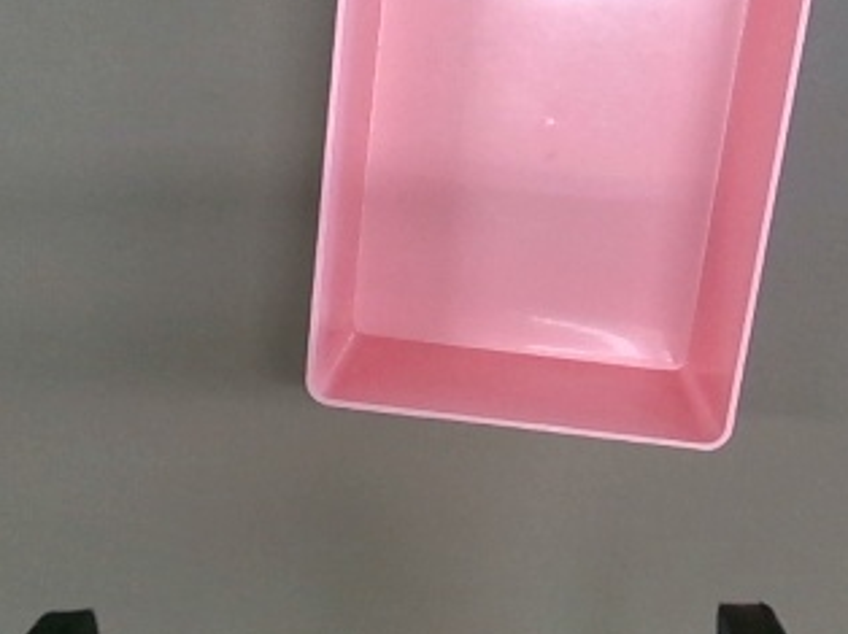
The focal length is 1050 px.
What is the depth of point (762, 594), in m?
0.71
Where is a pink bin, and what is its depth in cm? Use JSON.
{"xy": [576, 4], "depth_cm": 62.9}
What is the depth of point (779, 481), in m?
0.69
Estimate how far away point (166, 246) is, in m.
0.67
